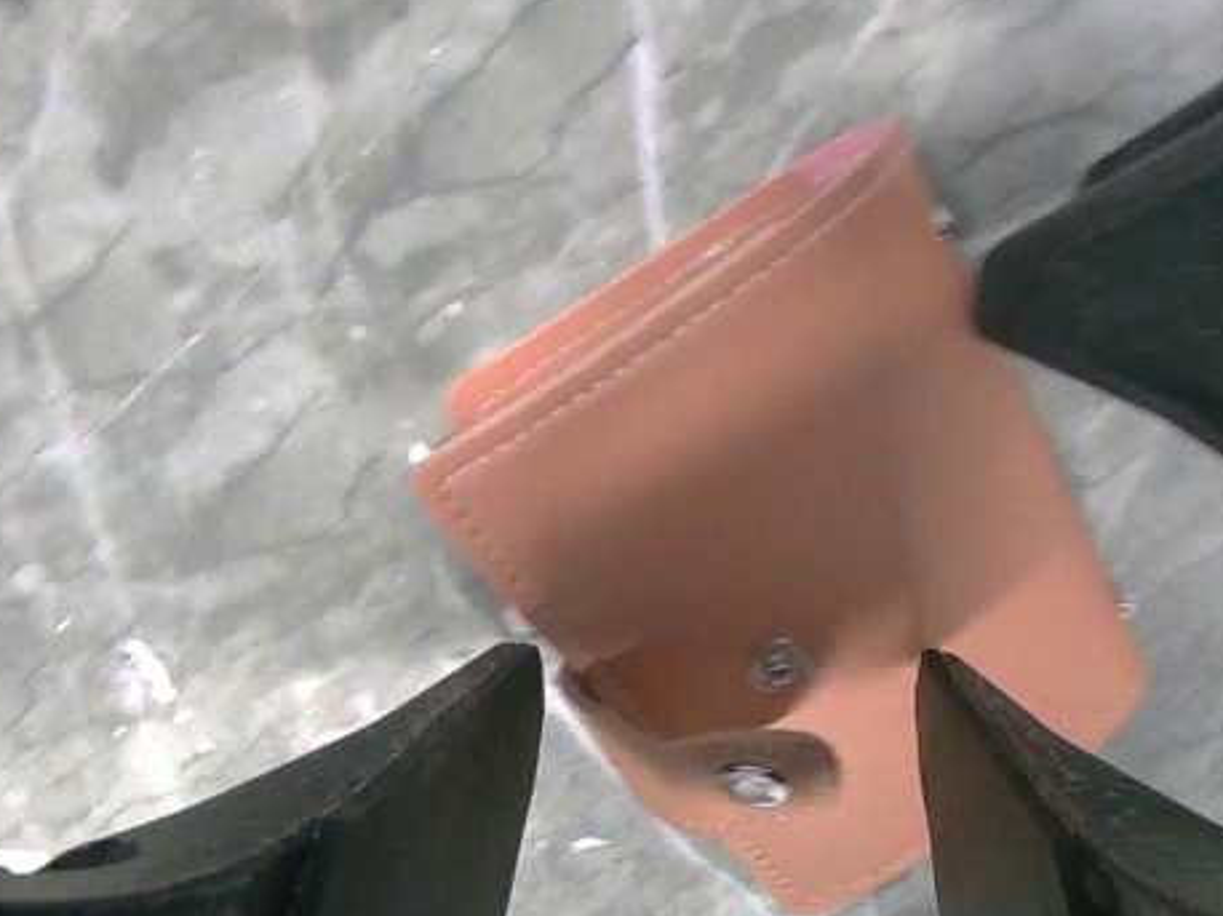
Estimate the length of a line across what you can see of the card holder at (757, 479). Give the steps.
Actual size ≈ 7.6 cm
Edge pixels: (573, 695), (1029, 403)
Size in pixels = √((1029 - 573)² + (695 - 403)²) = 541 px
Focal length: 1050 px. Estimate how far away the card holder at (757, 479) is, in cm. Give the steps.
Depth = focal length × actual size / size in pixels = 1050 × 7.6 / 541 = 14.8 cm
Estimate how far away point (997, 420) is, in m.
0.15
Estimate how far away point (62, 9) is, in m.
0.11
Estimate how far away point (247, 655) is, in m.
0.15
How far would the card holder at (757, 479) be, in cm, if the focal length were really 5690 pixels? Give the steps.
Depth = focal length × actual size / size in pixels = 5690 × 7.6 / 541 = 79.9 cm
